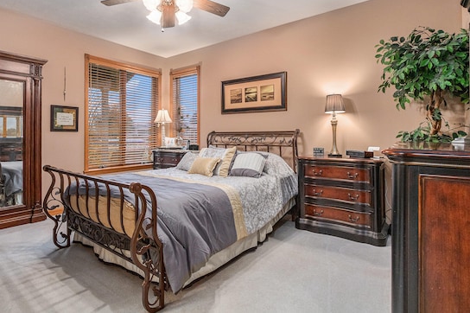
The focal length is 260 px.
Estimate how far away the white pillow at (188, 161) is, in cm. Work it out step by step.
Endpoints: (192, 152), (181, 170)
Real size ≈ 32.6 cm
Size in pixels = sqrt((192 - 181)^2 + (170 - 152)^2) = 21 px
Distance = focal length * real size / size in pixels = 260 * 32.6 / 21 = 403.6 cm
